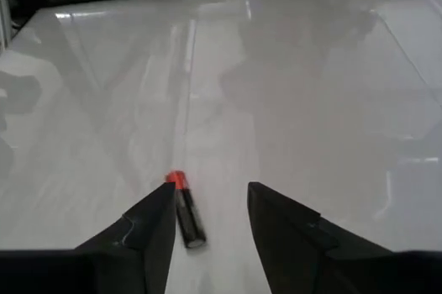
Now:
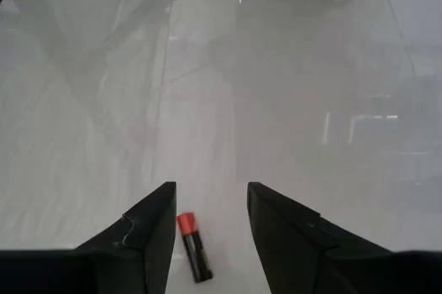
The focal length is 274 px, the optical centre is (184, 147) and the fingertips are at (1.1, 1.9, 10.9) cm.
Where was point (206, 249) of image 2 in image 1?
[198, 210]
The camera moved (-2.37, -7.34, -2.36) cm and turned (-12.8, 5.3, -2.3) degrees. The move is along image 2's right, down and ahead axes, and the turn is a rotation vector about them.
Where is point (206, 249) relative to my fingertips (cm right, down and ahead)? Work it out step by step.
Same point in image 1: (198, 210)
Lens distortion: small
Corrected for the turn = (198, 210) rotated by (12.8, -5.3, 2.3) degrees = (171, 148)
Parallax in y = 148 - 249 = -101 px
Pixels from centre = 148 - 147 = 1 px
Depth = (focal length × move down - pixels from centre × move ahead) / parallax = (274 × (-7.34) - 1 × (-2.36)) / (-101) = (-2011.16 - (-2.36)) / (-101) = -2008.8 / (-101) = 19.9 cm
Right of the camera = (x - centre x) × depth / focal length = (206 - 184) × 19.9 / 274 = 1.6 cm
Down from the camera = (y - centre y) × depth / focal length = (249 - 147) × 19.9 / 274 = 7.4 cm
From the fingertips = (right, down, depth) - fingertips = (1.6, 7.4, 19.9) - (1.1, 1.9, 10.9) = (0.5, 5.5, 9.0) cm
Between the fingers? no
